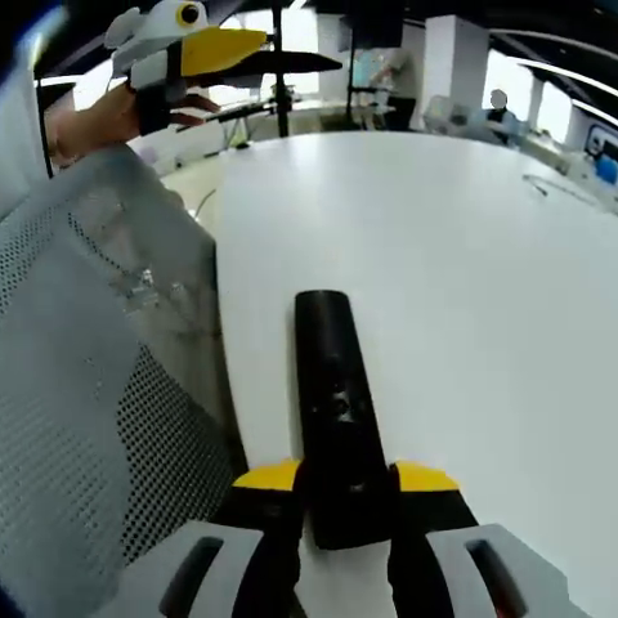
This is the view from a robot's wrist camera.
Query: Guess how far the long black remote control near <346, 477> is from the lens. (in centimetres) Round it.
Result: Roughly 10 cm from the viewpoint.
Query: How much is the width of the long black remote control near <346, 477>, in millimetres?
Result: Something like 33 mm.
